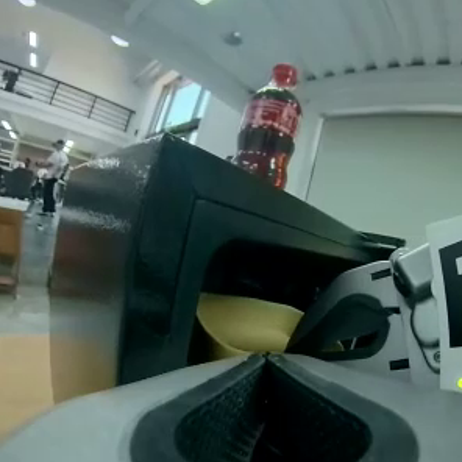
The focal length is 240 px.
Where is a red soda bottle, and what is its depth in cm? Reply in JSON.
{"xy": [272, 125], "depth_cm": 21.6}
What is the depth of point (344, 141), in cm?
238.1
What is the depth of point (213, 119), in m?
3.63
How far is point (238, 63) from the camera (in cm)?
242.7
